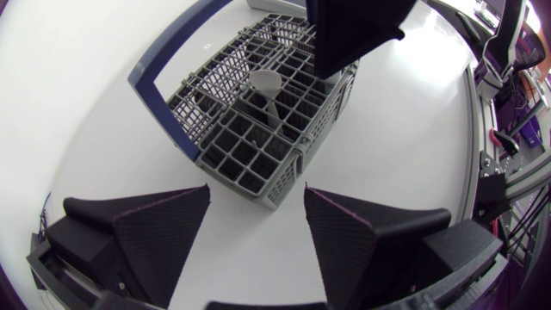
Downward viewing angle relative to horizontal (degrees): 68
